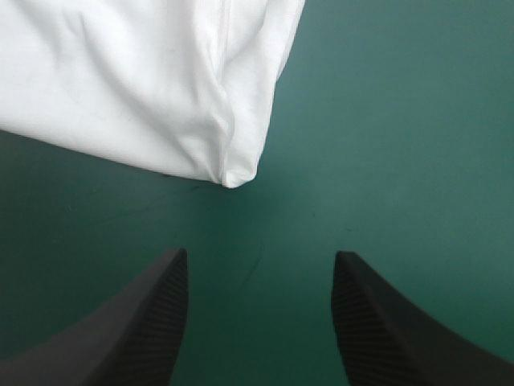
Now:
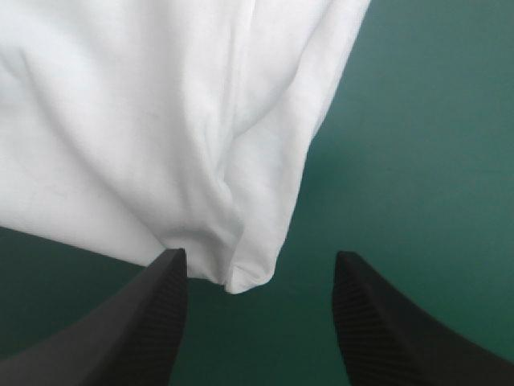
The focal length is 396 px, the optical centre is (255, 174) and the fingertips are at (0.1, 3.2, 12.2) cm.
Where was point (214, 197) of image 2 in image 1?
[216, 94]
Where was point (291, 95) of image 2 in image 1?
[262, 43]
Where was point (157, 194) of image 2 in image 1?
[174, 100]
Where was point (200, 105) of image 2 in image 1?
[204, 31]
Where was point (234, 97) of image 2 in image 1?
[225, 28]
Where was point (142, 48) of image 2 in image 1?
[162, 11]
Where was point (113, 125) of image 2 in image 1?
[142, 62]
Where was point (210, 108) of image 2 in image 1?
[210, 34]
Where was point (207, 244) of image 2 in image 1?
[210, 141]
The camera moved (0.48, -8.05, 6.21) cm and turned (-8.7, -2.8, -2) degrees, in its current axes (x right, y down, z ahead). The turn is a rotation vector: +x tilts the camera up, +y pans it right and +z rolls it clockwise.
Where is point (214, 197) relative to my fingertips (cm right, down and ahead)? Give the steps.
Match in image 1: (216, 94)
Lens distortion: small
With the camera's turn undone = (216, 94) rotated by (8.7, 2.8, 2) degrees = (238, 28)
Parallax in y = 28 − 197 = -169 px
Pixels from centre = 28 − 174 = -146 px
Depth = (focal length × move down − pixels from centre × move ahead) ÷ parallax = (396 × (-8.05) − (-146) × 6.21) ÷ (-169) = (-3187.8 − (-906.66)) ÷ (-169) = -2281.14 ÷ (-169) = 13.5 cm
Right of the camera = (x − centre x) × depth ÷ focal length = (214 − 255) × 13.5 ÷ 396 = -1.4 cm
Down from the camera = (y − centre y) × depth ÷ focal length = (197 − 174) × 13.5 ÷ 396 = 0.8 cm
Offset = (right, down, depth) − fingertips = (-1.4, 0.8, 13.5) − (0.1, 3.2, 12.2) = (-1.5, -2.4, 1.3) cm
Would the fingertips close on that exact spot? no
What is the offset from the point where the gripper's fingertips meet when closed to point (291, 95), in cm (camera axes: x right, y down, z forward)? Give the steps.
Match in image 1: (262, 43)
Lens distortion: small
With the camera's turn undone = (262, 43) rotated by (8.7, 2.8, 2) degrees = (289, -28)
Parallax in y = -28 − 95 = -123 px
Pixels from centre = -28 − 174 = -202 px
Depth = (focal length × move down − pixels from centre × move ahead) ÷ parallax = (396 × (-8.05) − (-202) × 6.21) ÷ (-123) = (-3187.8 − (-1254.42)) ÷ (-123) = -1933.38 ÷ (-123) = 15.7 cm
Right of the camera = (x − centre x) × depth ÷ focal length = (291 − 255) × 15.7 ÷ 396 = 1.4 cm
Down from the camera = (y − centre y) × depth ÷ focal length = (95 − 174) × 15.7 ÷ 396 = -3.1 cm
Offset = (right, down, depth) − fingertips = (1.4, -3.1, 15.7) − (0.1, 3.2, 12.2) = (1.3, -6.3, 3.5) cm
Would the fingertips close on that exact spot? no
